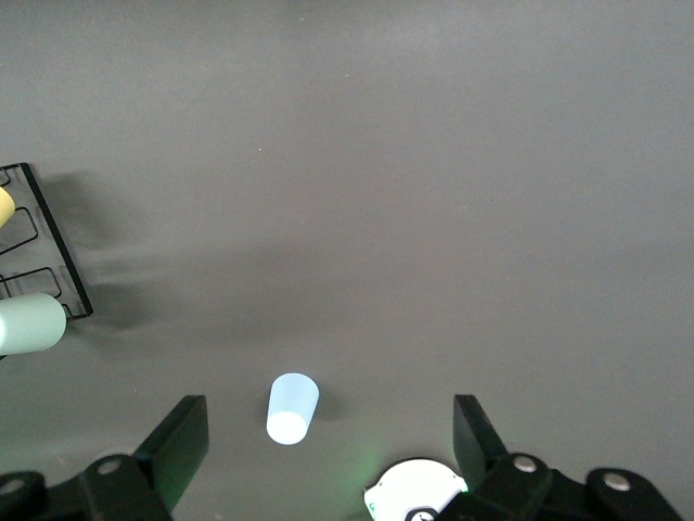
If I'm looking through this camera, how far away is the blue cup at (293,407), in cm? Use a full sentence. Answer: From the viewpoint of this photo, the blue cup at (293,407) is 59.2 cm away.
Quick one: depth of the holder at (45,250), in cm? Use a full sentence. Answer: The estimated depth of the holder at (45,250) from the camera is 59.3 cm.
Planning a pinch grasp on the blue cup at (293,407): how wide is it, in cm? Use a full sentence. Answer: The blue cup at (293,407) is approximately 6.8 cm in width.
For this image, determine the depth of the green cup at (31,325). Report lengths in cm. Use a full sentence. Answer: The distance between the lens and the green cup at (31,325) is 50.0 cm.
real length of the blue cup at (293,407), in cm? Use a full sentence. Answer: The longest visible dimension of the blue cup at (293,407) is 10.6 cm.
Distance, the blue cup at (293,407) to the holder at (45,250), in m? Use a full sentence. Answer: The straight-line distance between the blue cup at (293,407) and the holder at (45,250) is 0.419 m.
